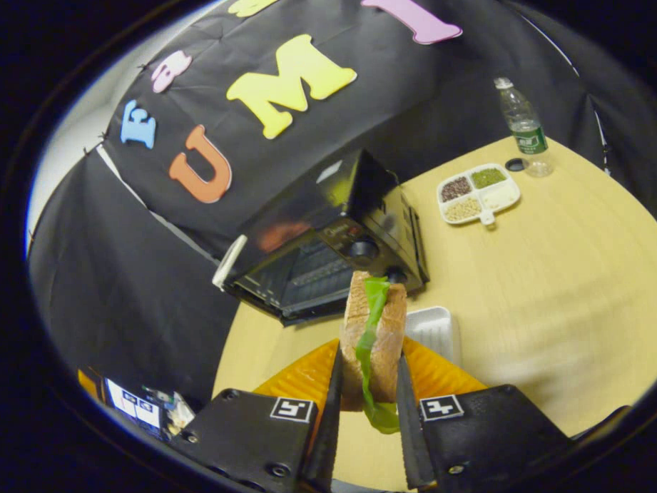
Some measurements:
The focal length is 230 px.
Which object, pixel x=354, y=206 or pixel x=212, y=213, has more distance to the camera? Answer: Pixel x=212, y=213
